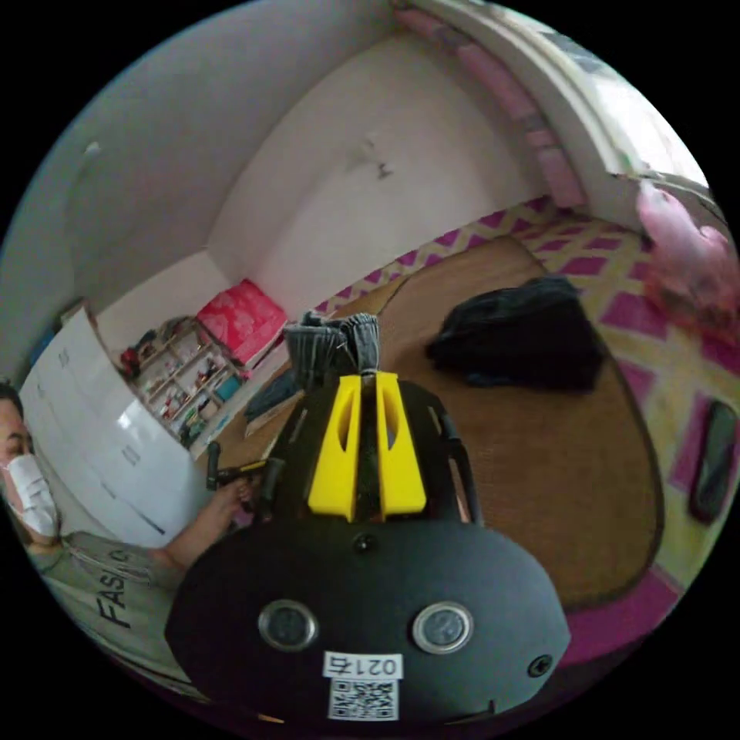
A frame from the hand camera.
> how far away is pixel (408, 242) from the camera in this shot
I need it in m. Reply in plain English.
1.71m, roughly.
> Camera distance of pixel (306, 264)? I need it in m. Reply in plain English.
Approximately 2.25m.
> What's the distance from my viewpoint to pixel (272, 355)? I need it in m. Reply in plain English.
It's about 2.65m away.
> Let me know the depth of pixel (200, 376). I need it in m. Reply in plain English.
2.32m from the camera.
